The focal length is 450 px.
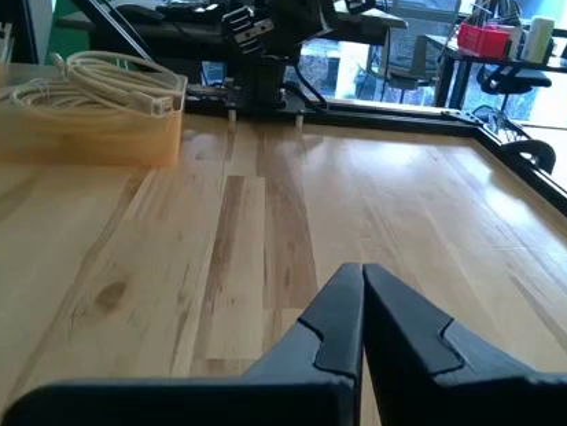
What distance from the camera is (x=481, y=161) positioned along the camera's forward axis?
655mm

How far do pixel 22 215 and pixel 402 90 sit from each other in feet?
8.882

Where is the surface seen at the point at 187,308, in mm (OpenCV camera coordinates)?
(-69, 69, 330)

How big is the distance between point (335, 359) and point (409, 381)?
0.52 inches

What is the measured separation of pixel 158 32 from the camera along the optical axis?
1009mm

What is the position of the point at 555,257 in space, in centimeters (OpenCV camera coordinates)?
(27.7, 4.5, 42.7)

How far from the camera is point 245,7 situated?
1.696 ft

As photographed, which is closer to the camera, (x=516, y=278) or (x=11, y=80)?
(x=516, y=278)

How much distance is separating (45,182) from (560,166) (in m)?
3.532

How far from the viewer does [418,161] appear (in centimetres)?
63.3

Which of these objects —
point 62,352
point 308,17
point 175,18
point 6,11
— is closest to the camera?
point 62,352

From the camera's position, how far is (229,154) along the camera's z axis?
59.1 cm

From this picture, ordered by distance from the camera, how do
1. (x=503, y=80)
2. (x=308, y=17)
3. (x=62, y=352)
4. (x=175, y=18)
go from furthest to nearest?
(x=503, y=80) → (x=175, y=18) → (x=308, y=17) → (x=62, y=352)

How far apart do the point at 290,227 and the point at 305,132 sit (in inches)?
11.63

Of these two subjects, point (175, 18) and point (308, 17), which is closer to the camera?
point (308, 17)

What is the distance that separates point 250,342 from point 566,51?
277.3 centimetres

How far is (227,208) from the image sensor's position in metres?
0.464

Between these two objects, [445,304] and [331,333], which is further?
[445,304]

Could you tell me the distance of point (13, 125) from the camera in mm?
491

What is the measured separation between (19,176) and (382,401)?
50.2cm

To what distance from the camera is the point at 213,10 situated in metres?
1.115

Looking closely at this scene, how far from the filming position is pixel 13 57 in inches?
26.42

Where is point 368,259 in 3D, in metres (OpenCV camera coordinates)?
(0.079, 0.042, 0.402)
